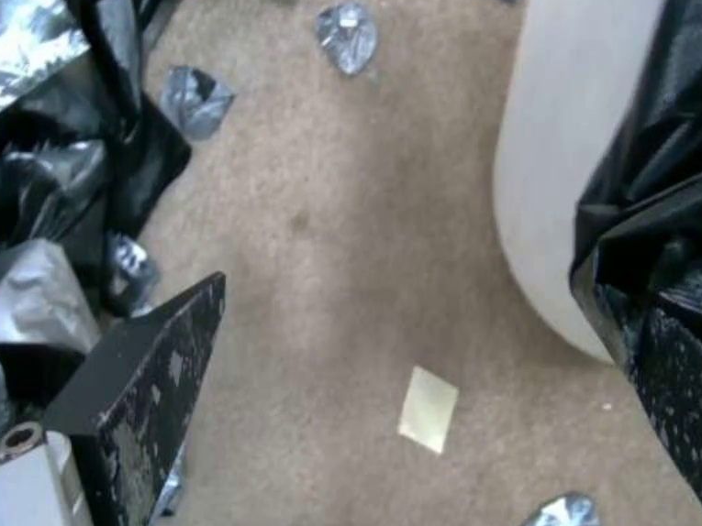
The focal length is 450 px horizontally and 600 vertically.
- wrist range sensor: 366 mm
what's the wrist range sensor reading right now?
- 366 mm
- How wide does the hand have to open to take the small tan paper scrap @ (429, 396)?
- roughly 3.7 centimetres
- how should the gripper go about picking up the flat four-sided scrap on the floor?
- come down slowly and pinch it gently by an edge, since it's thin and lies flat.
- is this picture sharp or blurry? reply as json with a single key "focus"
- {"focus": "blurry"}
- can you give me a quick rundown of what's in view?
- the camera is looking down at a beige-brown, carpet-like floor with a pale yellow scrap and a few crumpled, shiny silvery pieces on it. dark, scuffed parts and shiny black material come in from the left and right edges. there's also a smooth, white rounded object on the right.
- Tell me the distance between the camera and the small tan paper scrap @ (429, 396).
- roughly 34.2 centimetres
